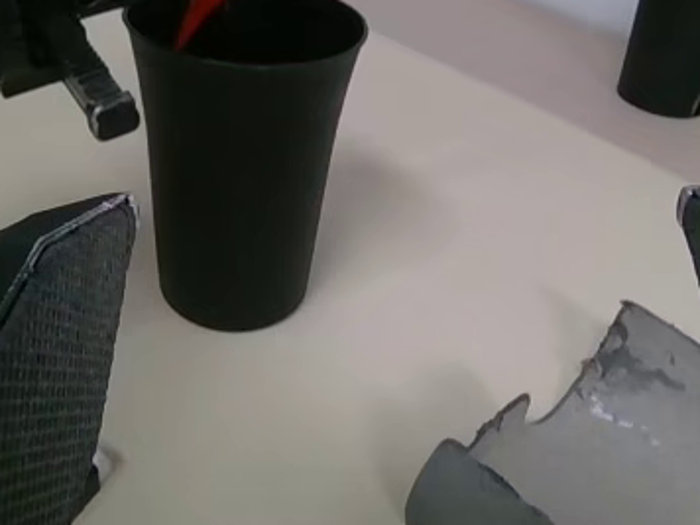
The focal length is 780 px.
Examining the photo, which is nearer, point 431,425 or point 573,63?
point 431,425

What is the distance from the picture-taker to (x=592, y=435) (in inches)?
10.94

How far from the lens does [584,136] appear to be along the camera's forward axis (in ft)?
1.577

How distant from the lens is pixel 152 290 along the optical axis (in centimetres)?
31.8

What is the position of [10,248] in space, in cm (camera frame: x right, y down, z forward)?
(-3.3, -0.1, 7.5)

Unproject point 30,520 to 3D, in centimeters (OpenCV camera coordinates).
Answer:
(-2.8, 2.3, 7.1)

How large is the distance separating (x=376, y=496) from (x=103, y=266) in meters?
0.179

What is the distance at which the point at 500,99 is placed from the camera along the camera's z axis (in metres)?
0.513

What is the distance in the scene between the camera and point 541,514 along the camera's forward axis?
21.0 centimetres

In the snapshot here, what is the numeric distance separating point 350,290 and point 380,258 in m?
0.026

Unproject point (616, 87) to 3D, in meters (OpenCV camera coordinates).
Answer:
(0.189, -0.124, 0.547)

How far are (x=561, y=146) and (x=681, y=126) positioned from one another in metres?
0.103

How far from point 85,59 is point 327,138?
9.1cm

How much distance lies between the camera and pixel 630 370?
290 millimetres

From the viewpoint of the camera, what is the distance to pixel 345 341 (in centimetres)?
30.6

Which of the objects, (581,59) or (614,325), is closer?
(614,325)

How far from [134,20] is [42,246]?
0.175 m

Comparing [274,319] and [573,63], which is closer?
[274,319]

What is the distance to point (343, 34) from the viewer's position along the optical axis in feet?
0.860

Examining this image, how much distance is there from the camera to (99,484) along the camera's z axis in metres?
0.242

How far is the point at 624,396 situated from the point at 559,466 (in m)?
0.043
